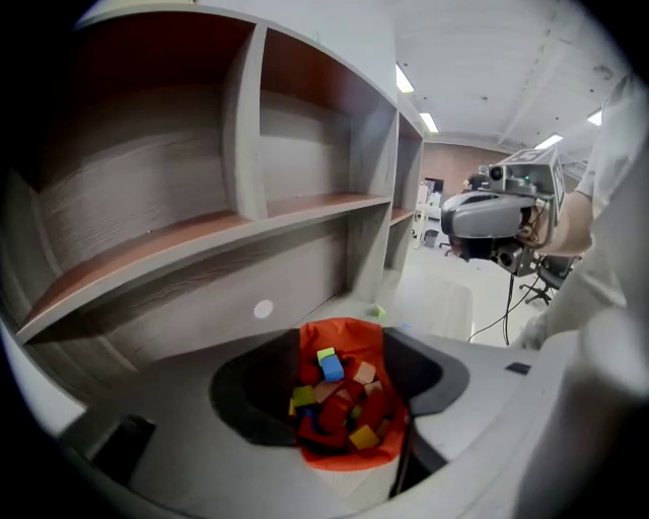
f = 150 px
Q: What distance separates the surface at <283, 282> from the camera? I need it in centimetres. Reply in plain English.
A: Measured from the camera, the surface at <283, 282> is 34.2 cm away.
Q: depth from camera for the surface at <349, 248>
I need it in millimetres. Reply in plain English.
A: The range from the camera to the surface at <349, 248> is 476 mm.
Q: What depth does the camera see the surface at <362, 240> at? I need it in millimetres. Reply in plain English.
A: In this image, the depth of the surface at <362, 240> is roughly 430 mm.
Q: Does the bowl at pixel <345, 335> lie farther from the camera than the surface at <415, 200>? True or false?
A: False
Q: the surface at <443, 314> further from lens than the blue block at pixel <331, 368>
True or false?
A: True
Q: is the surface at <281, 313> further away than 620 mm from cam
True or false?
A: False
